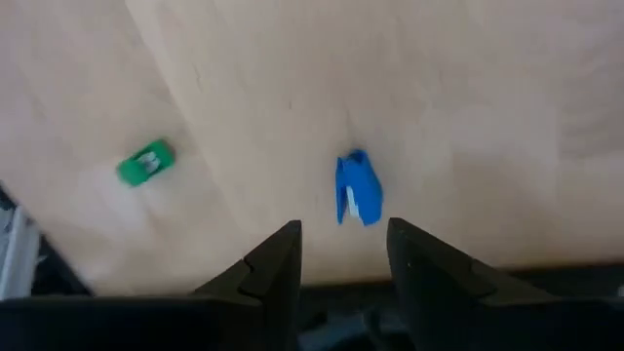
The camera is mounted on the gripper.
1. Is the blue staple remover sitting left or right of the fingertips? Use a full sentence.
In the photo, the blue staple remover is found to the right of the gripper.
2. How much reach is still needed along the approach axis to get level with the blue staple remover? Use a full sentence.
The axial distance from the jaws to the blue staple remover is 5.7 centimetres.
